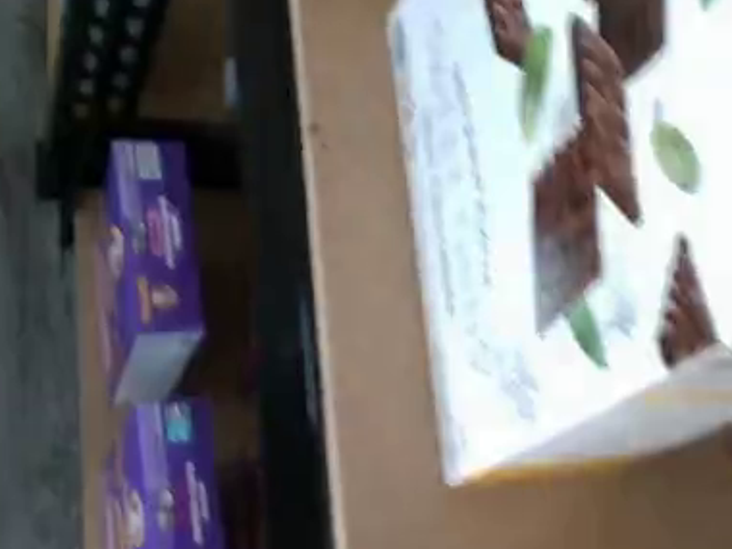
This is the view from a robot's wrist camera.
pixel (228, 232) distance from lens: 1.03 metres
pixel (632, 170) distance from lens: 0.21 metres
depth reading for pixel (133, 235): 0.78 metres
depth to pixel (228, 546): 0.91 metres
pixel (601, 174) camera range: 0.22 metres
